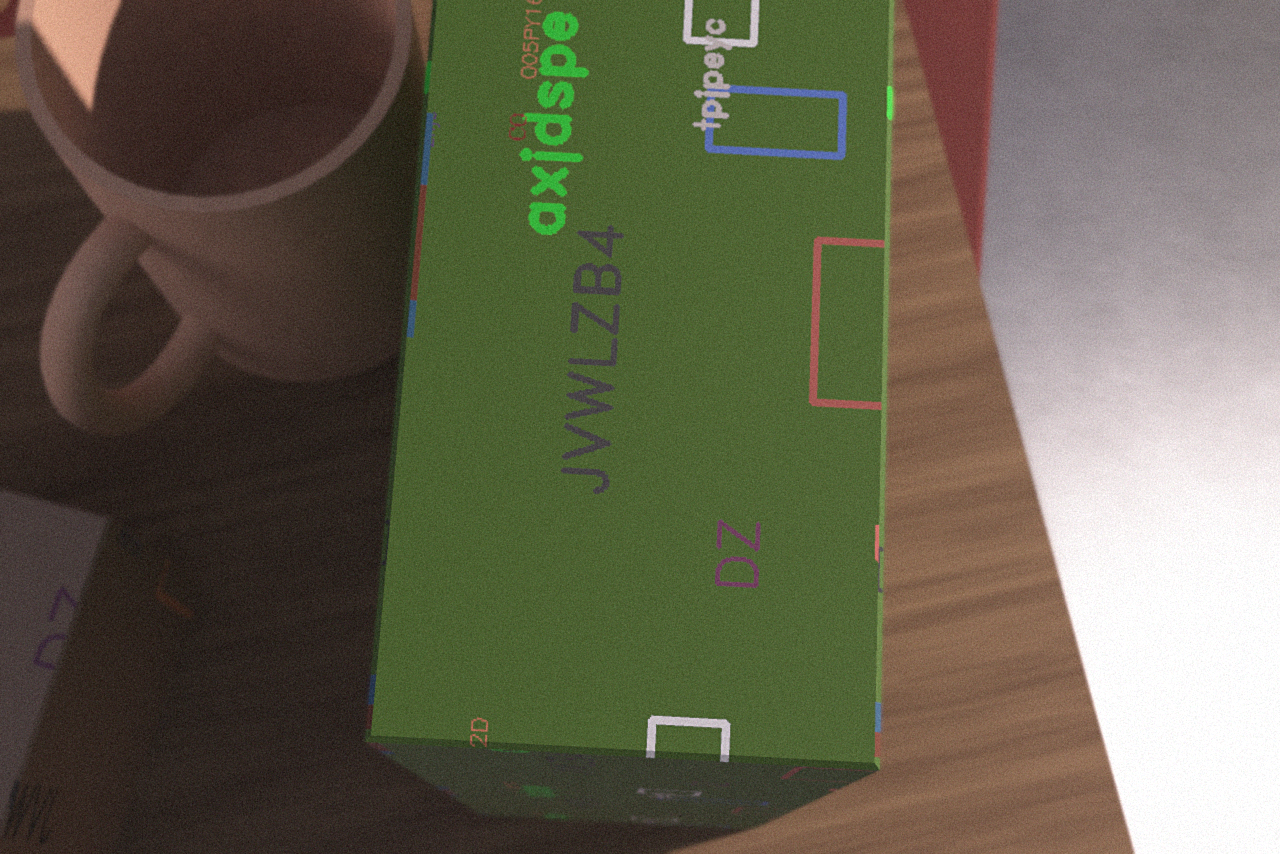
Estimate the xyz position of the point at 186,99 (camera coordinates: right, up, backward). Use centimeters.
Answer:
(-10.8, 7.8, -42.7)

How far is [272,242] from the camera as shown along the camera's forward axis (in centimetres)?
35.1

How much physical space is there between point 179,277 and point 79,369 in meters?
0.033

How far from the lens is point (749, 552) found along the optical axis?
0.226m

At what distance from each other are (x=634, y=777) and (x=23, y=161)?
0.278m

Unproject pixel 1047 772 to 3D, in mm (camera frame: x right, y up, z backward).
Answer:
(96, -81, -420)

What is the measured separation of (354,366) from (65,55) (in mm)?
107

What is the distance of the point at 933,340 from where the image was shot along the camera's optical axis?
44.7 centimetres

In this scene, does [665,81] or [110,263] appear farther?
[110,263]

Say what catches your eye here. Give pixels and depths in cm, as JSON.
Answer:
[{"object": "mug", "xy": [228, 132], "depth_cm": 45.4}]

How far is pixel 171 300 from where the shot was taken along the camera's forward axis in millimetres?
411

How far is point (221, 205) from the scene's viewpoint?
0.333 m

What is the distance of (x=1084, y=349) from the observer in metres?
1.243

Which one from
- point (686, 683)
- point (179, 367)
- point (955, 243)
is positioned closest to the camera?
point (686, 683)

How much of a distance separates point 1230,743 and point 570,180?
1047 millimetres

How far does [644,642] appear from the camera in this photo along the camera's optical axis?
22.3 centimetres

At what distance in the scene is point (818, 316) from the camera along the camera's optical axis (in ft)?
0.767

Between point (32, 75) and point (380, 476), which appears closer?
point (32, 75)
